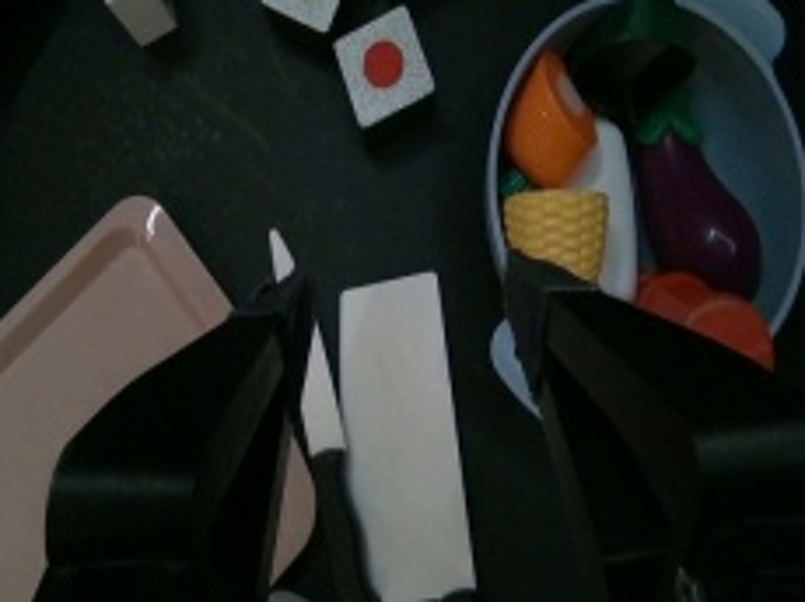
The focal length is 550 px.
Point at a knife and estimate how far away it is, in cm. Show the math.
Position in the image: (404, 470)
Endpoints: (351, 482), (459, 469)
Size in pixels = √((459 − 351)² + (482 − 469)²) = 109 px
Real size ≈ 5.0 cm
Distance = focal length × real size / size in pixels = 550 × 5.0 / 109 = 25.2 cm
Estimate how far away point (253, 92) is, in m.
0.290
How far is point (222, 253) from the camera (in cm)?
27.7
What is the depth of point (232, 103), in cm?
28.9
